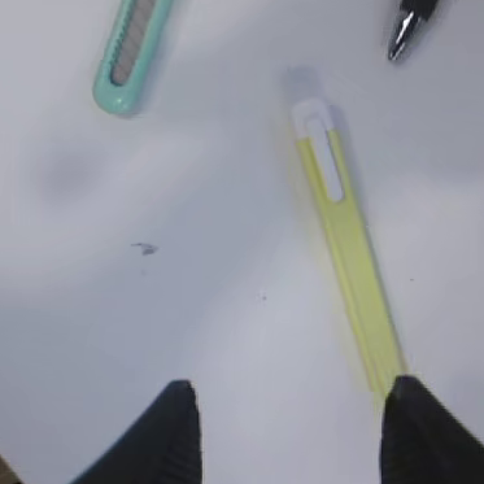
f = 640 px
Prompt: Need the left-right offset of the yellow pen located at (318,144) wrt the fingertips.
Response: 13 mm to the right

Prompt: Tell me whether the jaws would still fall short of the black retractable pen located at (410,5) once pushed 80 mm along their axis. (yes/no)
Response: yes

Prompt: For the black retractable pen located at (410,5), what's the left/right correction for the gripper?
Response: 45 mm to the right

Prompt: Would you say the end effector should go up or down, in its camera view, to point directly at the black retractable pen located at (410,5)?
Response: up

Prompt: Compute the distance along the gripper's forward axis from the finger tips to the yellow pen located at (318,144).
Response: 121 mm

